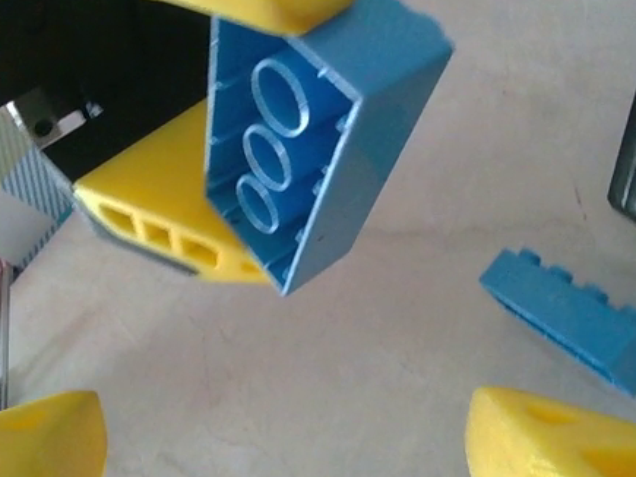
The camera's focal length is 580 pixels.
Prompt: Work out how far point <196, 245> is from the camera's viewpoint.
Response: Roughly 0.141 metres

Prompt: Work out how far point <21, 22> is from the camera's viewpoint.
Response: Roughly 0.122 metres

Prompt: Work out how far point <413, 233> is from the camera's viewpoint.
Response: Roughly 0.334 metres

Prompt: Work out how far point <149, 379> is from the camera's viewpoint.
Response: Roughly 0.425 metres

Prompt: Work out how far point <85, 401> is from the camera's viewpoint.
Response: Roughly 0.085 metres

